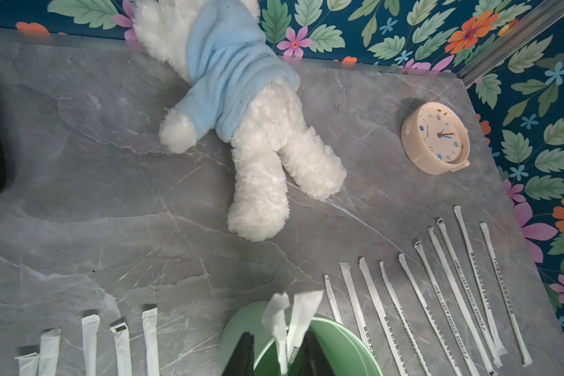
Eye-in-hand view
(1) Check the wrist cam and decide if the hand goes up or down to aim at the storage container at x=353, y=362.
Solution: In image space, the end effector points at the storage container at x=353, y=362 after moving down.
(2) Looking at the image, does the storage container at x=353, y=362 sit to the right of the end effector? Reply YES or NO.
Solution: YES
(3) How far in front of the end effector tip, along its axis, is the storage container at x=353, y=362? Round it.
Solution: To be level with the storage container at x=353, y=362, the gripper must still advance 0.04 meters.
